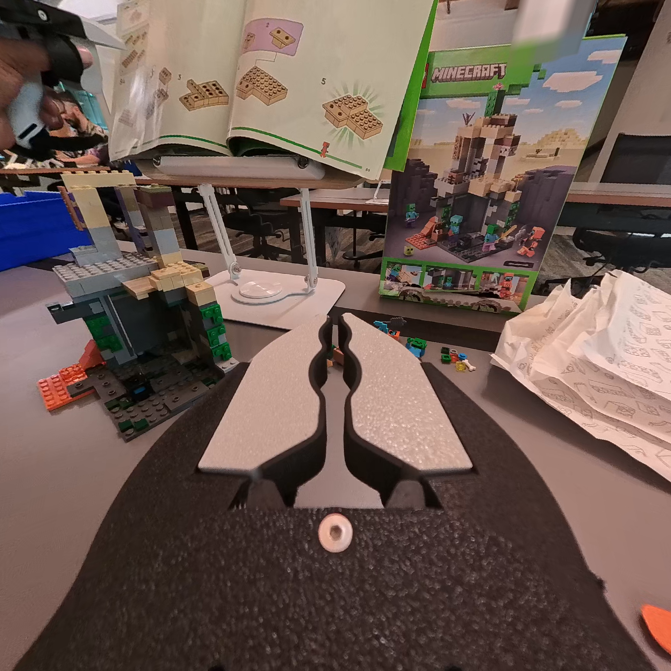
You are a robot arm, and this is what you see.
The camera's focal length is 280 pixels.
How much further away from here is point column 623, row 14 than the box located at column 483, row 181?
3730 millimetres

How much further away from here is point column 477, row 79 than the tabletop located at column 54, row 454?
87 millimetres

How much further away from here is the half-built lego house located at column 138, row 308 than point column 86, row 286?
47 millimetres

How much further away from here is point column 477, row 26 than point column 570, row 201?
3590 millimetres

So how far away from us is point column 377, row 16 in this picture?
248 millimetres

So how far away from us is point column 333, row 411 in this picture?
231 millimetres

Please give distance of point column 477, row 79 from the box located at column 483, row 181.
94 millimetres

